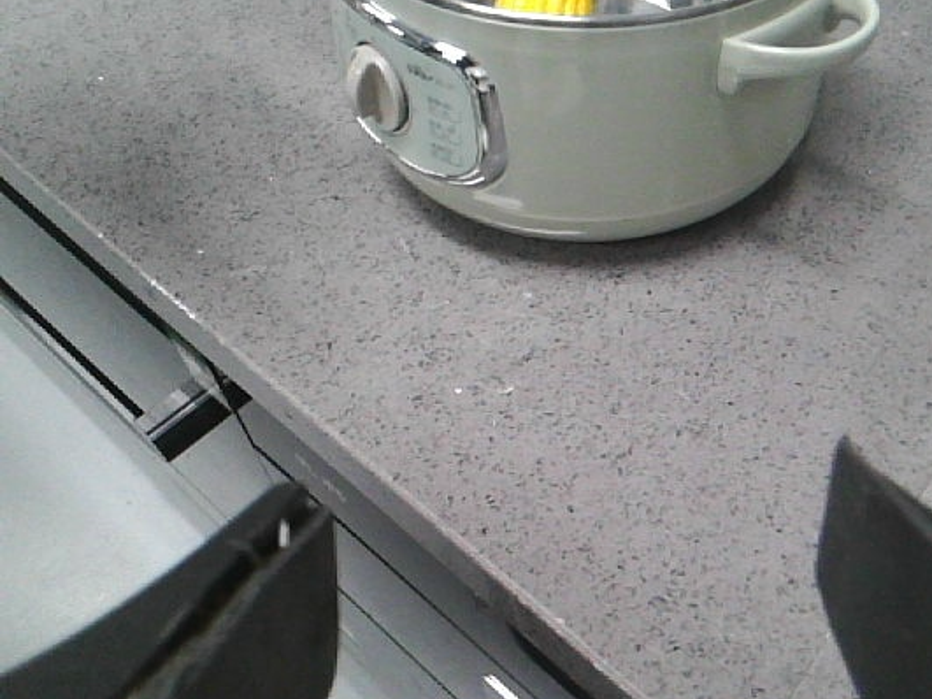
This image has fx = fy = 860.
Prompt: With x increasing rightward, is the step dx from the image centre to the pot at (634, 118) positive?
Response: yes

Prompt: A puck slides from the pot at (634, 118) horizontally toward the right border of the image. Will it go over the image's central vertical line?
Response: no

